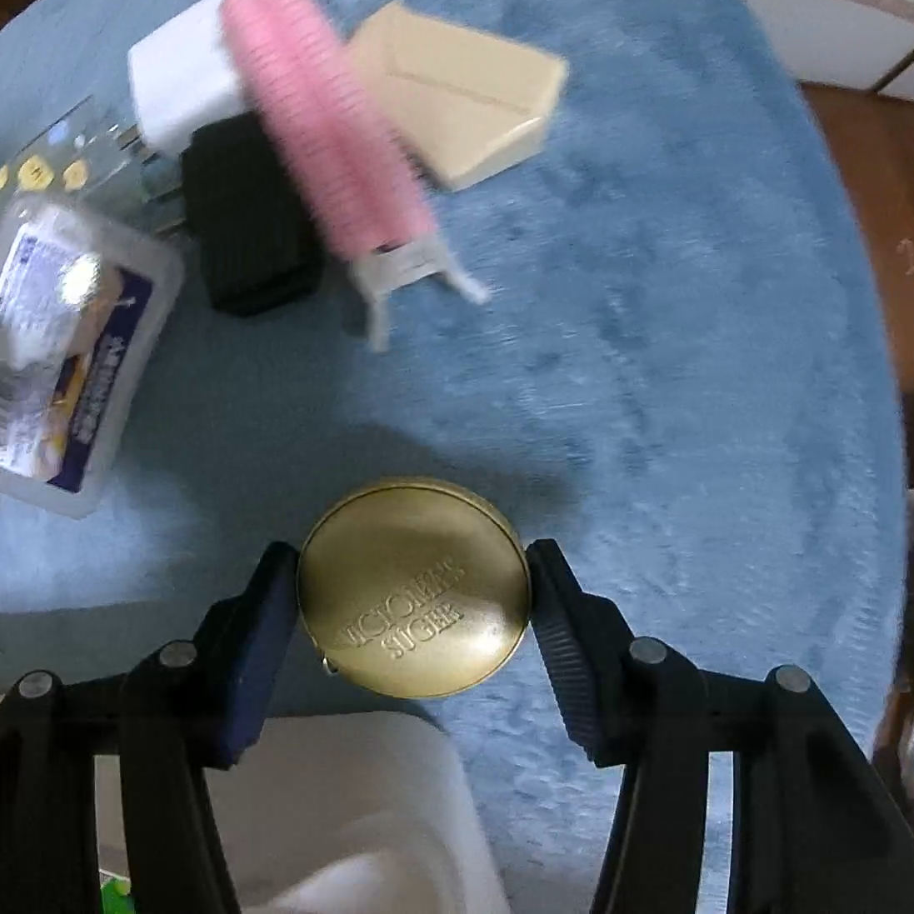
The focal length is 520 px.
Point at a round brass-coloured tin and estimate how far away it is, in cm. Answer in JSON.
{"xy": [415, 589], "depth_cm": 10.3}
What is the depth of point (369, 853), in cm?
7.4
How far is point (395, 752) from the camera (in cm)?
11.4
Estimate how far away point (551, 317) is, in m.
0.133
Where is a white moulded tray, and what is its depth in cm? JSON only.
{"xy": [373, 815], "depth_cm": 8.4}
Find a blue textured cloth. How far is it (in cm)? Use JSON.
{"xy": [616, 297], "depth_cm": 13.0}
